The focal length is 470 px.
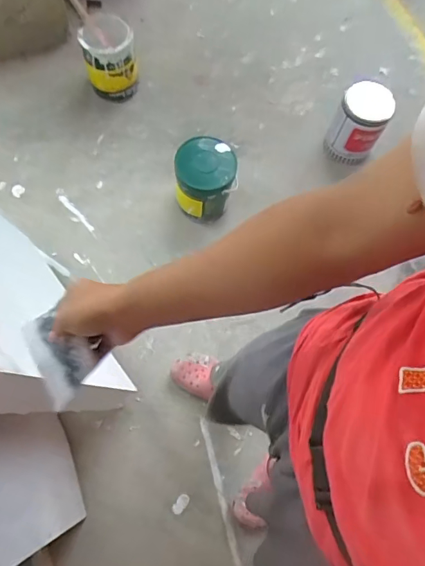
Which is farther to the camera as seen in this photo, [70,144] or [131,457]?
[70,144]

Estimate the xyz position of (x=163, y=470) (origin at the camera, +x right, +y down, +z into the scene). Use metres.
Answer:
(-0.130, 0.499, 1.233)

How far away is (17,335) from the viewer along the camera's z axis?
1.36 m

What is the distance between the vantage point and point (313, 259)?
391 mm

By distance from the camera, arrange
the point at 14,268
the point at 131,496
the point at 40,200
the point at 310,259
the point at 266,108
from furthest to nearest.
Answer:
the point at 266,108, the point at 40,200, the point at 14,268, the point at 131,496, the point at 310,259

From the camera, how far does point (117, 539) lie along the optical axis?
1.17 m

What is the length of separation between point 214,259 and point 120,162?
1.28m

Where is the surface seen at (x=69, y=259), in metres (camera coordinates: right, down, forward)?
(-0.447, -0.072, 1.461)

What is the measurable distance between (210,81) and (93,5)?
0.69 meters

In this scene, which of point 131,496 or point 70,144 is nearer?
point 131,496

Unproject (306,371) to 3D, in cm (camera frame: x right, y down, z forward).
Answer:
(9.7, 9.1, 48.1)

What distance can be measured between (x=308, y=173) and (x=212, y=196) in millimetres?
527

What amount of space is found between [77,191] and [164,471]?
0.93 m

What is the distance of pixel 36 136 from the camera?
1.63 meters

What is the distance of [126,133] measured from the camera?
159.8 cm

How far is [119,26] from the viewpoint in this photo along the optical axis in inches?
63.37

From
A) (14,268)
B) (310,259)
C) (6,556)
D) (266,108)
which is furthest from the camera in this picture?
(266,108)

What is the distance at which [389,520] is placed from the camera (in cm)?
29.1

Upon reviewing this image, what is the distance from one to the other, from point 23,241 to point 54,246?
105 mm

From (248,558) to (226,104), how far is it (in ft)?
4.73

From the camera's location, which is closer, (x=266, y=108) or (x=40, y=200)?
(x=40, y=200)

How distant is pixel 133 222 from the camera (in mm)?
1519

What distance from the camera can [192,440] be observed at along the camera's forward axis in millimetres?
1255
